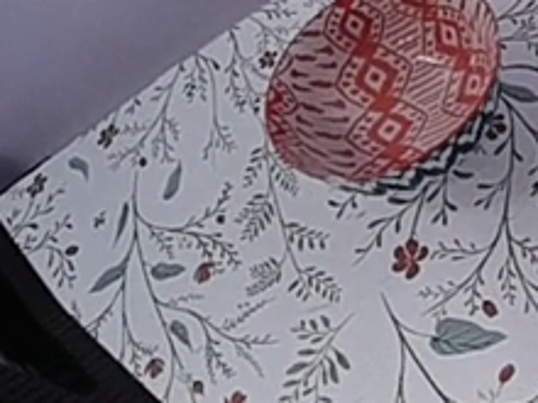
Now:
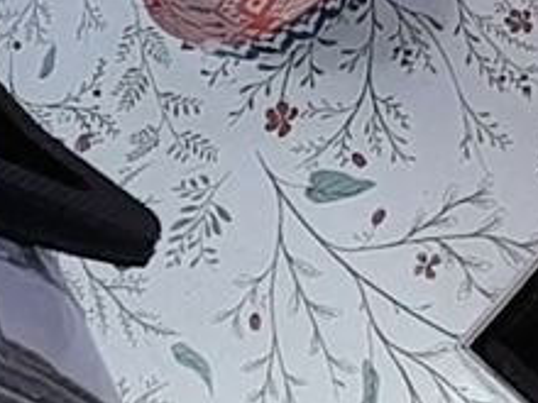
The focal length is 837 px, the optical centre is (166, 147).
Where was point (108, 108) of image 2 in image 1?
[231, 237]
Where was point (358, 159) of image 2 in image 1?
[489, 308]
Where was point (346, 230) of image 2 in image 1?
[470, 387]
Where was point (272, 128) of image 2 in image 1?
[400, 268]
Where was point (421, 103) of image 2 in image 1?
out of view
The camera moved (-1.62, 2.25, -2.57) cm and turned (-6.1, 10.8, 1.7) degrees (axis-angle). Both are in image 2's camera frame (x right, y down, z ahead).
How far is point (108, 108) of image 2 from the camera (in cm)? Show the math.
Same point in image 1: (231, 237)
Lens distortion: small
Corrected for the turn = (231, 237) rotated by (6.1, -10.8, -1.7) degrees = (74, 148)
Disparity in y = 148 − 108 = 40 px
Pixels from centre = 148 − 147 = 1 px
Depth = (focal length × move down − pixels from centre × move ahead) ÷ disparity = (837 × 2.25 − 1 × (-2.57)) ÷ 40 = (1883.25 − (-2.57)) ÷ 40 = 1885.82 ÷ 40 = 47.1 cm
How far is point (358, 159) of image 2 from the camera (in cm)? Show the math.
Same point in image 1: (489, 308)
Lens distortion: too large to triangulate
Depth ≈ 37.8 cm
